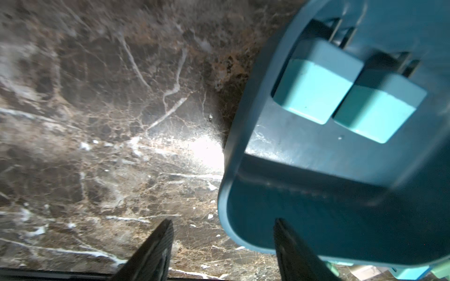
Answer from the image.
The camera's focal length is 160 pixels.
- Grasp planning: width of the light blue cube plug at column 322, row 70 (centimetres)? Leave out the unit.
= 4.5
- How far from the camera would you say the light blue cube plug at column 322, row 70 is (centimetres)? Leave out the unit.
= 10.2
